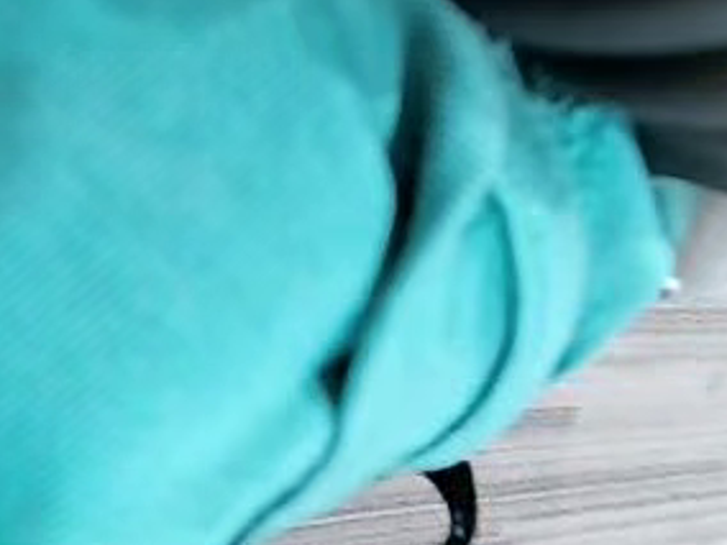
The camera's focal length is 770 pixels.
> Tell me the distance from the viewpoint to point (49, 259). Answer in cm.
5.7 centimeters.
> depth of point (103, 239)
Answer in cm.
5.8 centimeters.
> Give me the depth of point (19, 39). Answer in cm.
5.4 centimeters.
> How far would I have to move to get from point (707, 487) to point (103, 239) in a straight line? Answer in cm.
108.9 centimeters.
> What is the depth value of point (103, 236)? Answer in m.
0.058 meters.
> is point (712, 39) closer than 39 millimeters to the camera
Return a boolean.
False
